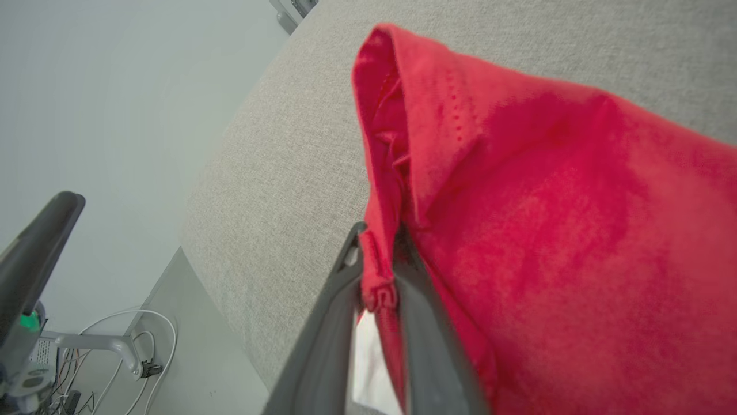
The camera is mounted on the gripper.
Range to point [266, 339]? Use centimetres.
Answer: 20.9 centimetres
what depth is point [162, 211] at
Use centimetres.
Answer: 90.7 centimetres
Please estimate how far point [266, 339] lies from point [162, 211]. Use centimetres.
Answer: 91.8 centimetres
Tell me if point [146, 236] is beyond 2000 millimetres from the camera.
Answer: no
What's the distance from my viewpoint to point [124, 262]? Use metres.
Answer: 0.889 metres
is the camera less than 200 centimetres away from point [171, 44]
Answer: yes
